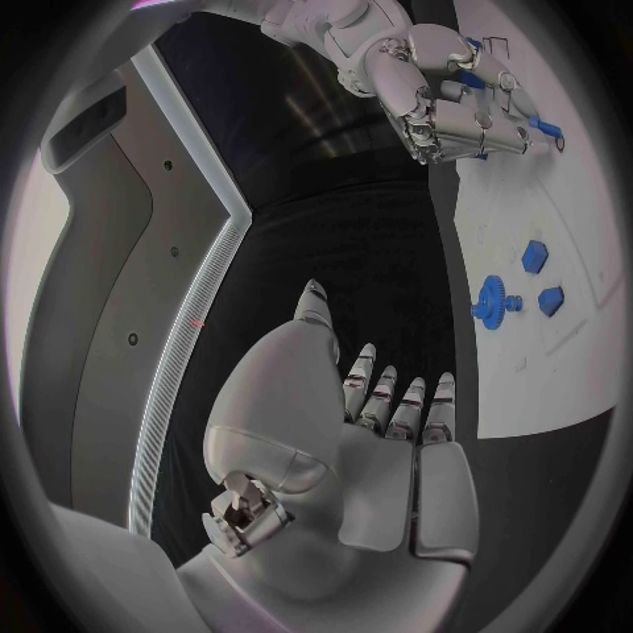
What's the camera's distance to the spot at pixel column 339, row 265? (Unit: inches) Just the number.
36.4
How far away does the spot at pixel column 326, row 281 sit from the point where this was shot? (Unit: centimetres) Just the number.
91.1
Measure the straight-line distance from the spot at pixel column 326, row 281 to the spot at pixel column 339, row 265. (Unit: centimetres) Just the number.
10.2
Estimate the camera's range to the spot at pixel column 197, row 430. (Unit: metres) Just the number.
0.798
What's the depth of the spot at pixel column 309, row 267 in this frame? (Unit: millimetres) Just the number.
1010
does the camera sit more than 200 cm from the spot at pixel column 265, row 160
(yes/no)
no
